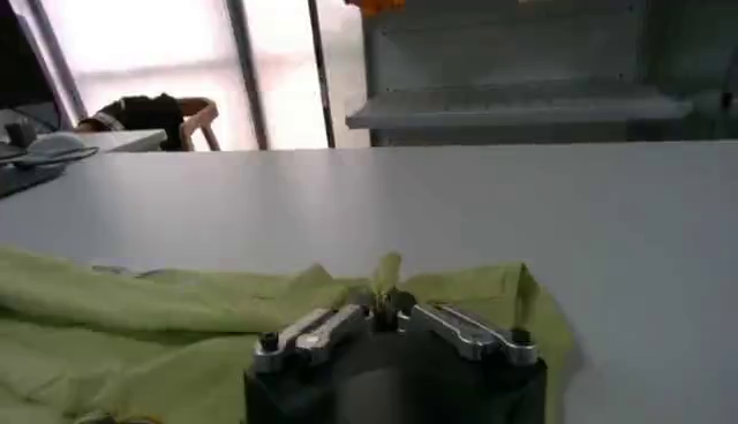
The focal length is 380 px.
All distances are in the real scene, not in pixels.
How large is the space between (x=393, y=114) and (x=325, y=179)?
0.691 meters

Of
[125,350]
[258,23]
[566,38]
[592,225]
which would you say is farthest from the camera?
[258,23]

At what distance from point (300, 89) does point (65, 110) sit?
1610mm

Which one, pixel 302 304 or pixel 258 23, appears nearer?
pixel 302 304

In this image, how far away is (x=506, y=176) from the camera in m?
0.455

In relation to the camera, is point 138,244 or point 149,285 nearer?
point 149,285

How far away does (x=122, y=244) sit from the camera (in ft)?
1.289

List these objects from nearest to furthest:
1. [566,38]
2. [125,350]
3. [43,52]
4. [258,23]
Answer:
[125,350], [566,38], [258,23], [43,52]

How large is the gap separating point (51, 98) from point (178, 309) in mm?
1143

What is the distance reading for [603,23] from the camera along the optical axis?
46.88 inches

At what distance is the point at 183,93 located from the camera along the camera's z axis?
80.21 inches

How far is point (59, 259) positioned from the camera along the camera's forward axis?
1.050ft

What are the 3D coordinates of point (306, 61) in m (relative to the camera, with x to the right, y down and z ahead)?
(-0.308, -0.720, 1.740)

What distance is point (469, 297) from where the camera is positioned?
0.847 ft

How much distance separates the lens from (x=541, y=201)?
38.8 centimetres

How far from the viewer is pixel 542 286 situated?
266 millimetres

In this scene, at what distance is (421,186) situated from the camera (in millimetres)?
455

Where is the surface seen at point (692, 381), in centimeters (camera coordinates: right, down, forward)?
(16.0, 8.2, 19.0)

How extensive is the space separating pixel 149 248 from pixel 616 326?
0.403m

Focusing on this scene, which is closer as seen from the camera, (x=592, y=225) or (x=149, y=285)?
(x=149, y=285)

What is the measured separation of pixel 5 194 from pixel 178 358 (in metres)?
0.603

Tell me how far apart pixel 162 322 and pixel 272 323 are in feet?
0.259

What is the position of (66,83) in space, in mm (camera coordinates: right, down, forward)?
(-1805, -798, 2220)
